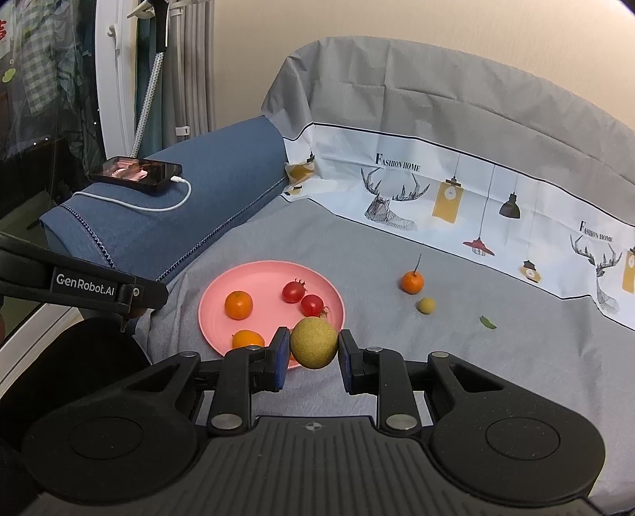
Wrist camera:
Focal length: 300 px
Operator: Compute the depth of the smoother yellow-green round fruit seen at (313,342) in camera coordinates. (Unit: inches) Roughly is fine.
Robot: The smoother yellow-green round fruit seen at (313,342) sits about 5 inches away.
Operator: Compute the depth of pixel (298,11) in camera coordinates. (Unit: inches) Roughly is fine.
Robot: Pixel (298,11) sits about 28 inches away.
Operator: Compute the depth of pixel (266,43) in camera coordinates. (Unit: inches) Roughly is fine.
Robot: Pixel (266,43) sits about 33 inches away.
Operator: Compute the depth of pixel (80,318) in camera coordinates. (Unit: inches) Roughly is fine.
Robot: Pixel (80,318) sits about 35 inches away.
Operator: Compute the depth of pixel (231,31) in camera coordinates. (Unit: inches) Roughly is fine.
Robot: Pixel (231,31) sits about 33 inches away.
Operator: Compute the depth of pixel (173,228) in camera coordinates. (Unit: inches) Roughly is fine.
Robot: Pixel (173,228) sits about 16 inches away.
